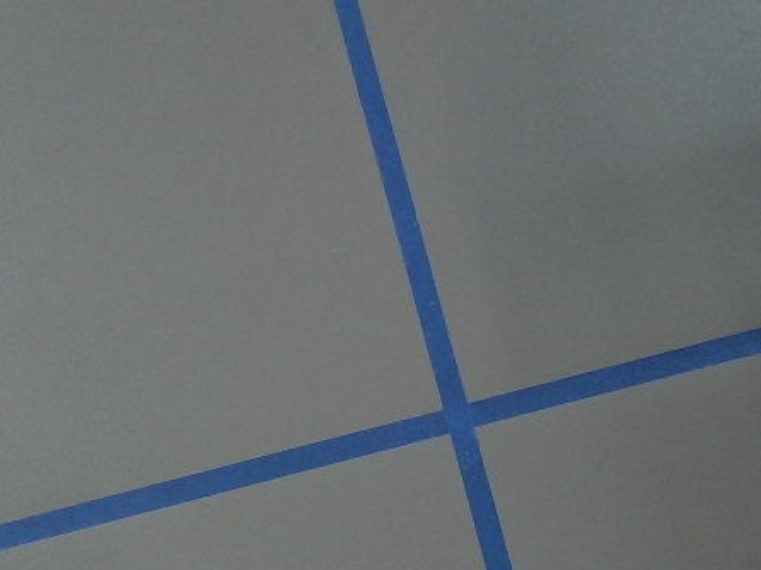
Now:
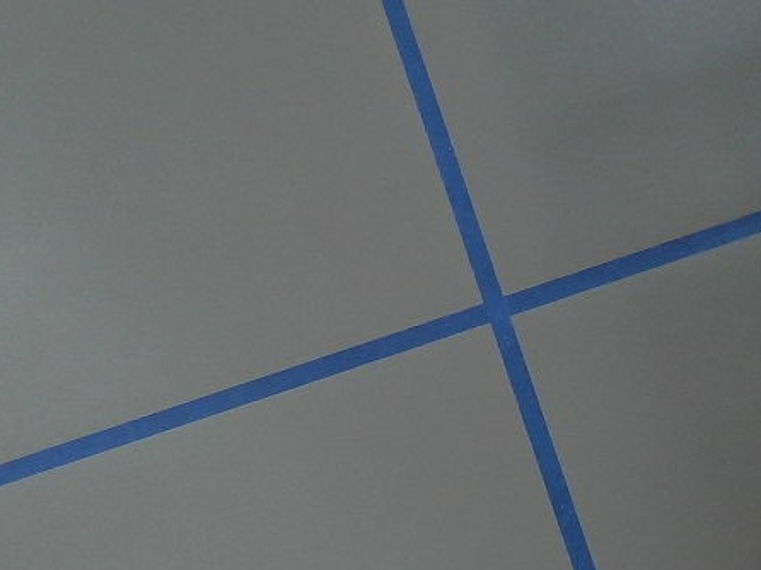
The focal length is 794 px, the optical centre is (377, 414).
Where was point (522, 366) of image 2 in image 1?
[487, 487]
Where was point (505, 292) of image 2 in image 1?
[467, 400]
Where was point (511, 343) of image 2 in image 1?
[473, 459]
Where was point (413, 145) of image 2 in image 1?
[373, 217]
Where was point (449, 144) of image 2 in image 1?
[415, 218]
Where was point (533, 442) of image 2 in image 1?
out of view
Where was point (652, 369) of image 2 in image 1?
[644, 503]
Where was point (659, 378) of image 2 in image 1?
[652, 514]
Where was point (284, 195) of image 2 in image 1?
[215, 264]
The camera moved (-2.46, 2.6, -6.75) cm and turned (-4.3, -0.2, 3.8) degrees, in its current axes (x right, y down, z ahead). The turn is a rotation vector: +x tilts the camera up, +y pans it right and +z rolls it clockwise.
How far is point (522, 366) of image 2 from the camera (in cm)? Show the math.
In image 1: (487, 487)
Lens distortion: small
Corrected for the turn = (487, 487) rotated by (4.3, 0.2, -3.8) degrees = (492, 420)
Parallax in y = 420 - 366 = 54 px
Pixels from centre = 420 - 414 = 6 px
Depth = (focal length * move down - pixels from centre * move ahead) / parallax = (794 * 2.6 - 6 * (-6.75)) / 54 = (2064.4 - (-40.5)) / 54 = 2104.9 / 54 = 39.0 cm
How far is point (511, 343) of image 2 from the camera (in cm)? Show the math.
In image 1: (473, 459)
Lens distortion: small
Corrected for the turn = (473, 459) rotated by (4.3, 0.2, -3.8) degrees = (476, 393)
Parallax in y = 393 - 343 = 50 px
Pixels from centre = 393 - 414 = -21 px
Depth = (focal length * move down - pixels from centre * move ahead) / parallax = (794 * 2.6 - (-21) * (-6.75)) / 50 = (2064.4 - 141.75) / 50 = 1922.65 / 50 = 38.5 cm
